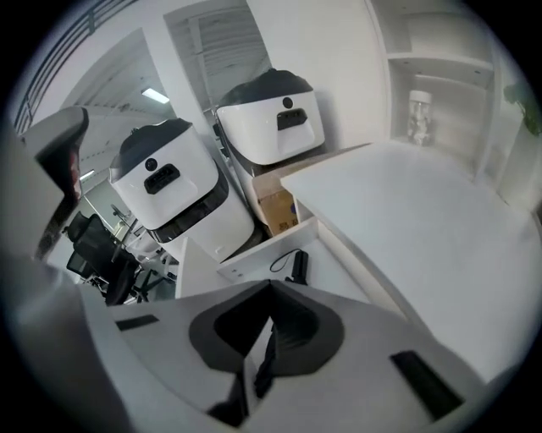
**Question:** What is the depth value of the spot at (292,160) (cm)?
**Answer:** Estimated at 61.0 centimeters.

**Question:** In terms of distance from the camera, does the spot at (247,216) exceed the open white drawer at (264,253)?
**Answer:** Yep.

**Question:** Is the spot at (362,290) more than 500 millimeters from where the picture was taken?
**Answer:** Nope.

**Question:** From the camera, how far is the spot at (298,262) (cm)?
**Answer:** The camera is 28.5 centimeters from the spot at (298,262).

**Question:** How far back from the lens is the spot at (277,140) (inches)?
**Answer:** That's 20.9 inches.

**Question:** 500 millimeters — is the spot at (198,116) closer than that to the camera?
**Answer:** Nope.

